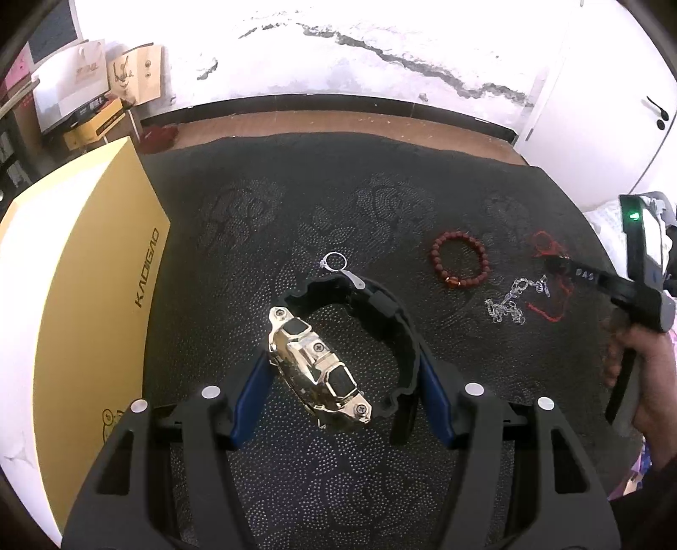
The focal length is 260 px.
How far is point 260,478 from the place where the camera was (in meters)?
0.13

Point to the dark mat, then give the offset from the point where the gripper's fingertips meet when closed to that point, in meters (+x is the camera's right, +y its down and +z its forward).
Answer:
(254, 212), offset (-0.082, -0.095, 0.106)

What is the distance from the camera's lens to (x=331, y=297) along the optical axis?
0.12 m

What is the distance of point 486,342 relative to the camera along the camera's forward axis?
0.19 metres

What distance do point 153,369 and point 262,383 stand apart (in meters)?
0.14

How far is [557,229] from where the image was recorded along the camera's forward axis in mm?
285

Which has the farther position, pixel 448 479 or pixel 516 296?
pixel 516 296

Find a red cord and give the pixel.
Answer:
(554, 319)

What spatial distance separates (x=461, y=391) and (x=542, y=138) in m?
1.85

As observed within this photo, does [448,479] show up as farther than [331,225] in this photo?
No

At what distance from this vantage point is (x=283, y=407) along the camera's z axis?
6.08 inches

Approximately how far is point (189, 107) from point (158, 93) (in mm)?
232

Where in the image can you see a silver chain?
(508,301)

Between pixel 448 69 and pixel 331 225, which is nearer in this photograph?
pixel 331 225

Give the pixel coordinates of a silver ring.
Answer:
(334, 261)

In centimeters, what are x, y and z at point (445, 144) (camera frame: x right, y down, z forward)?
(58.4, -71.6, 121.2)

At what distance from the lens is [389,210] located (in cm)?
25.4

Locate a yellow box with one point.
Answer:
(85,296)

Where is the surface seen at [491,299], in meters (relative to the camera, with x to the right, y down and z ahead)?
(0.142, 0.023, 0.212)

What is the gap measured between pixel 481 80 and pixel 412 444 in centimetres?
176.3

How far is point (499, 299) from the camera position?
21.2 centimetres

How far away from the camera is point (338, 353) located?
0.18 metres

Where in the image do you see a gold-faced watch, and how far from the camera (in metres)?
[317, 364], 0.075 metres
